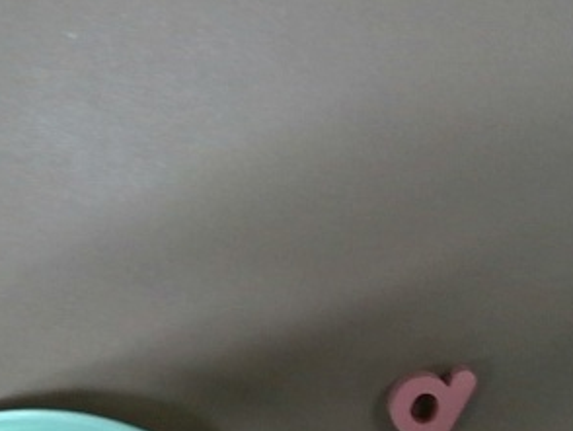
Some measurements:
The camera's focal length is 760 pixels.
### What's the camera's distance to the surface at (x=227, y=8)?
About 274 mm.

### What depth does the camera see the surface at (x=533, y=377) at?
It's roughly 296 mm from the lens.

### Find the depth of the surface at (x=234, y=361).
Looks like 286 mm.

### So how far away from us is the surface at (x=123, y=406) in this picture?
About 284 mm from the camera.

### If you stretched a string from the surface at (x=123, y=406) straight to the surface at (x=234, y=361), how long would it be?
It's about 45 mm.

